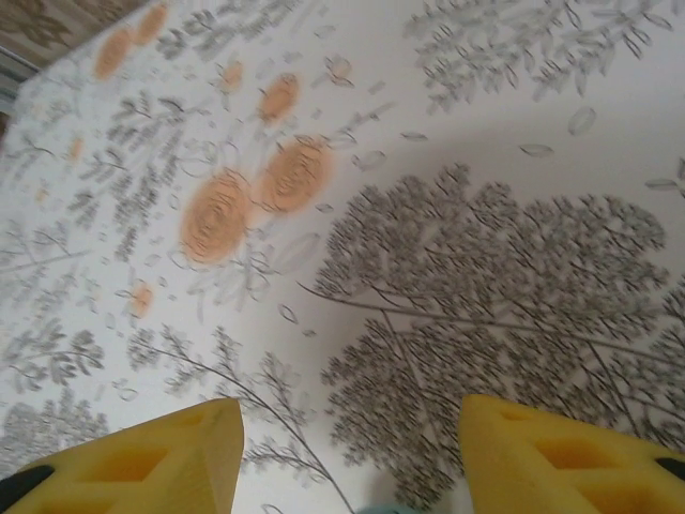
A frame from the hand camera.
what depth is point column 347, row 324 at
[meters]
0.127 m
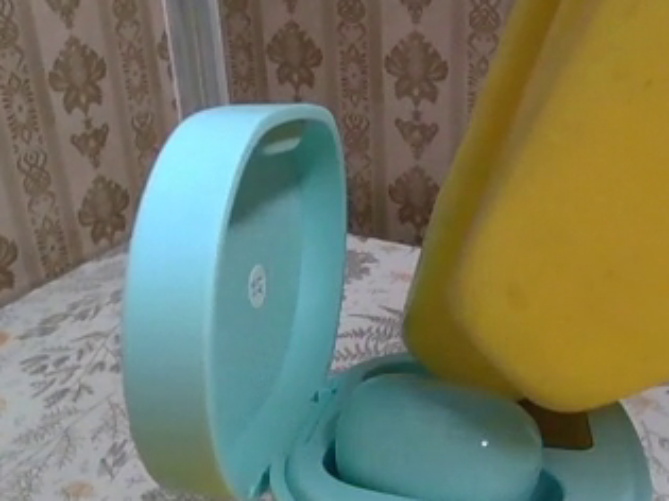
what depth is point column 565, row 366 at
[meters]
0.065 m
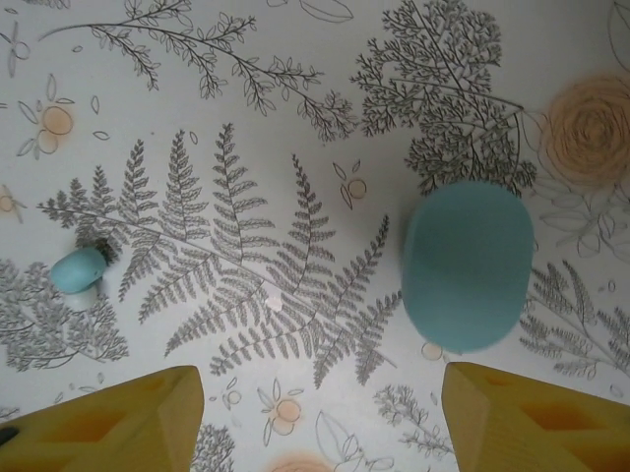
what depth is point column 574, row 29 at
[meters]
0.137 m
